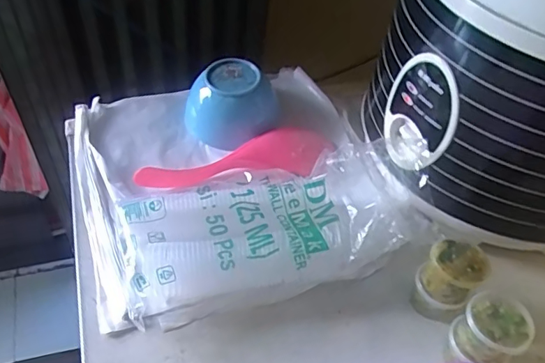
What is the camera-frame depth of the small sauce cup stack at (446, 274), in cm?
37.1
